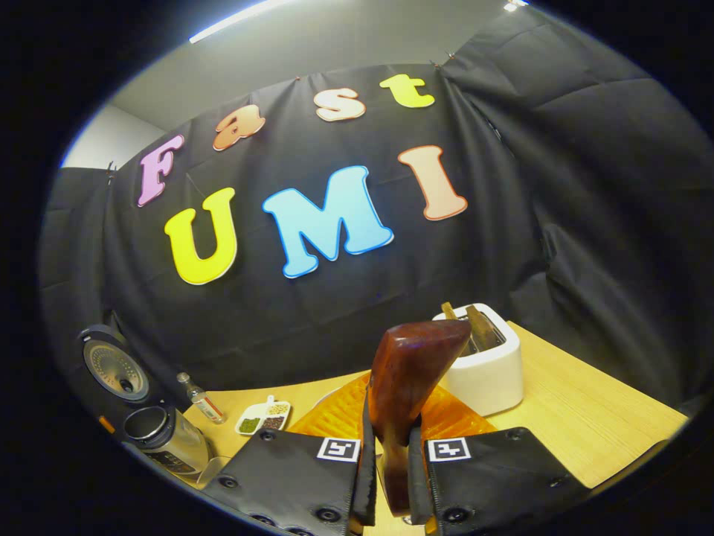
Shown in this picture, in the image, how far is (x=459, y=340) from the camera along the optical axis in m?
0.068

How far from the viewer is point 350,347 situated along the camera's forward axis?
710 millimetres

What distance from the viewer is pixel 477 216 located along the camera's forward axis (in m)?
0.711

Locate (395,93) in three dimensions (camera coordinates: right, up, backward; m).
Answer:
(0.118, 0.828, -0.728)

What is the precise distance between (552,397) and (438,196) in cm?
71.0

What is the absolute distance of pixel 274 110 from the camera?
693 millimetres

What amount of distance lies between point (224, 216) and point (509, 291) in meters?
0.995

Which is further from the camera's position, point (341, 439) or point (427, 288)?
point (427, 288)

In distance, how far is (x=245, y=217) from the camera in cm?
68.1

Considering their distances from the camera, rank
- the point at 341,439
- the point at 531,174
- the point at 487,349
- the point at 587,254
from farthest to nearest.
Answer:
the point at 531,174 → the point at 587,254 → the point at 487,349 → the point at 341,439

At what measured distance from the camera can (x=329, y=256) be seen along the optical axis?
0.699 m

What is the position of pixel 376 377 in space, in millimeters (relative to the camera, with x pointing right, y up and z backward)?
(6, -45, -78)

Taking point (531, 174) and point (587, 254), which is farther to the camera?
point (531, 174)

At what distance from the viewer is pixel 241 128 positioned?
0.683 meters

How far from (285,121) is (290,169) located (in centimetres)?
25.3

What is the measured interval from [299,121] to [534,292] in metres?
1.093

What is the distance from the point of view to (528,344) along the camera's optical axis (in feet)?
1.454

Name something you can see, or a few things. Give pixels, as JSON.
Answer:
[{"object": "cooker", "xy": [155, 431]}, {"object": "small bottle", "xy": [201, 402]}]
